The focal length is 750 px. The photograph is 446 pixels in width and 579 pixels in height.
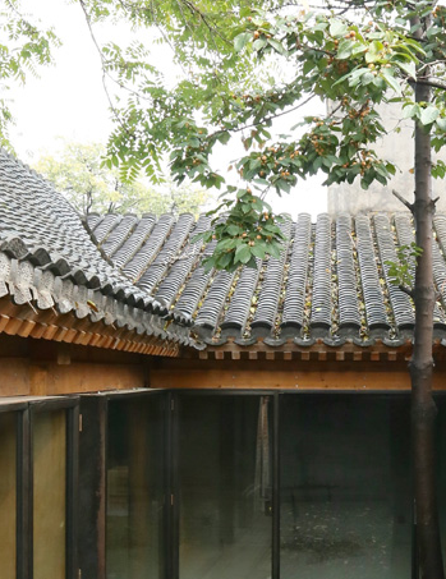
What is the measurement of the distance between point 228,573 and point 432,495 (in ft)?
8.20

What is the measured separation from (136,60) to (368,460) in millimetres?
5206

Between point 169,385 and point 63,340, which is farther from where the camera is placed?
point 169,385

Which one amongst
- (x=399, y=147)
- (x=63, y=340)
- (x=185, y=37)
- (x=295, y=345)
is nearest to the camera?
(x=63, y=340)

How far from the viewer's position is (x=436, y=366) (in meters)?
6.71

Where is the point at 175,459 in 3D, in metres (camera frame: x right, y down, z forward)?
(-0.45, 1.65, 7.15)

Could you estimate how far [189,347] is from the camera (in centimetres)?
634

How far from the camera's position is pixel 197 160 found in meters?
5.51

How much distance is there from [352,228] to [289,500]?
416cm

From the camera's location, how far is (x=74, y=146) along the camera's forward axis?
34019 mm

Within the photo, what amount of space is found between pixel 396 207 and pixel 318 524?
26.0 ft

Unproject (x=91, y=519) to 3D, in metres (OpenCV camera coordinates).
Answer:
(-0.89, 1.57, 5.04)

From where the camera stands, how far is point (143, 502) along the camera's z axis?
20.5 feet

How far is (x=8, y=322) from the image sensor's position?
3097 mm

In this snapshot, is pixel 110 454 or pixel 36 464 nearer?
pixel 36 464

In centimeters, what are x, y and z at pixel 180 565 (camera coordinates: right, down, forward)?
(-42, 272, 718)

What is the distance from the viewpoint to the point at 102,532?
5095 mm

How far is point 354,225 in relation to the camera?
32.7 feet

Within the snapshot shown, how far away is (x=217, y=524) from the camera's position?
7142 mm

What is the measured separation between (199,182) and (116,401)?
1.70 m

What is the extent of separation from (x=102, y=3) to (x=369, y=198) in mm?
7093

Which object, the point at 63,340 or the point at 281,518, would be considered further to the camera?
the point at 281,518

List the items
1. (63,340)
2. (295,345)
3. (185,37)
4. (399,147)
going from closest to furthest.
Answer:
(63,340) → (295,345) → (185,37) → (399,147)
